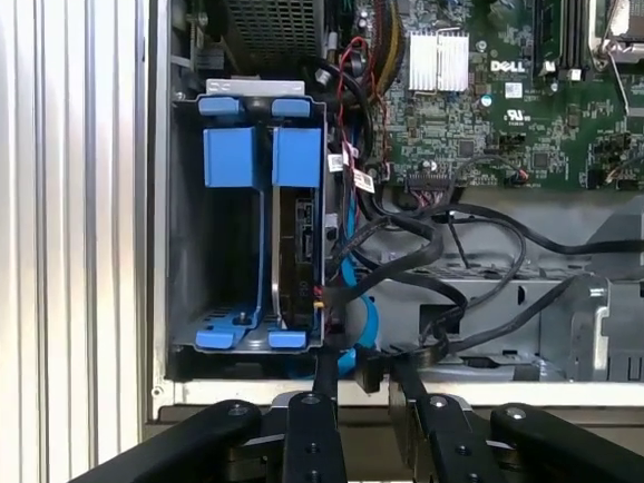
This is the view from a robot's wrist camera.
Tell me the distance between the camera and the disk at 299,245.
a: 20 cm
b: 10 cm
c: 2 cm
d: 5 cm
a
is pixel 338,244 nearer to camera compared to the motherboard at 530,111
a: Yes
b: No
a
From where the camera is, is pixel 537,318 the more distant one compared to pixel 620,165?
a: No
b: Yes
a
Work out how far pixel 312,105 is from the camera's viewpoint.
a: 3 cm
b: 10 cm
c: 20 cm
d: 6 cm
c
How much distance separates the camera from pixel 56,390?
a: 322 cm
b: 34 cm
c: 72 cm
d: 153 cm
b
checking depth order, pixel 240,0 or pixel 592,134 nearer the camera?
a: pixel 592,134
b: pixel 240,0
b
